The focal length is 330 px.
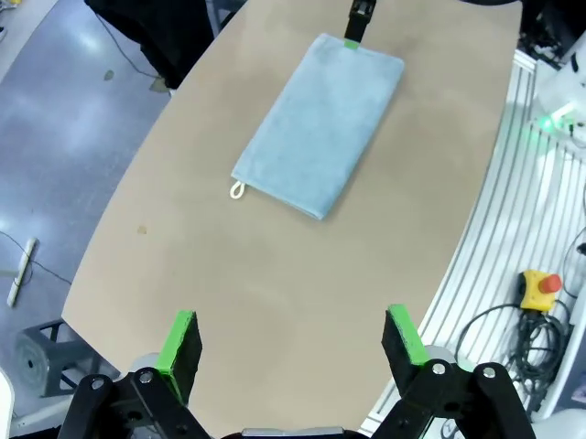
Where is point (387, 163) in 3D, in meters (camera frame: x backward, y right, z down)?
(-0.536, 0.160, -0.105)

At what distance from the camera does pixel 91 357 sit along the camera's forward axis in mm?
1291

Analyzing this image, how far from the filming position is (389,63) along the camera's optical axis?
567 millimetres

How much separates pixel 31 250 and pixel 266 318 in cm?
187.7

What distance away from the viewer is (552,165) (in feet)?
2.073

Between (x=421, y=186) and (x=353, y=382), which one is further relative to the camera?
(x=421, y=186)

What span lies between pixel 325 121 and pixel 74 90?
206.1 centimetres

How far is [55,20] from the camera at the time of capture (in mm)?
1970

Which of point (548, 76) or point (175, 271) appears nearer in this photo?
point (175, 271)

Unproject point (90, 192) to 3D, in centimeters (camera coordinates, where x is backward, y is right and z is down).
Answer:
(-158.8, -111.3, -18.4)

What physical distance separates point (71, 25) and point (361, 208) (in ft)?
9.370

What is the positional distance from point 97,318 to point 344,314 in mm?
460

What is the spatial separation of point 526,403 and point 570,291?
283 mm

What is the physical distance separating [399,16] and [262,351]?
2.333 feet

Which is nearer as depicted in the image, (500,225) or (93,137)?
(500,225)

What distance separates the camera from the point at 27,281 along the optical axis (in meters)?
1.553

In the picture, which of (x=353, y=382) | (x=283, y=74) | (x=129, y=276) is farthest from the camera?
(x=283, y=74)

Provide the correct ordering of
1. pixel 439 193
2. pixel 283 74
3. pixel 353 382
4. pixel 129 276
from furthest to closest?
pixel 283 74 > pixel 129 276 > pixel 439 193 > pixel 353 382

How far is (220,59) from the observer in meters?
0.610

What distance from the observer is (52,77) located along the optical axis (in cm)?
182.0

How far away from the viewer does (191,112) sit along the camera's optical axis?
0.594m

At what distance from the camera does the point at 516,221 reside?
62.3cm

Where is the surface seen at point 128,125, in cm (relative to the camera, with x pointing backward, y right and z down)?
(-163.1, -90.8, -55.6)
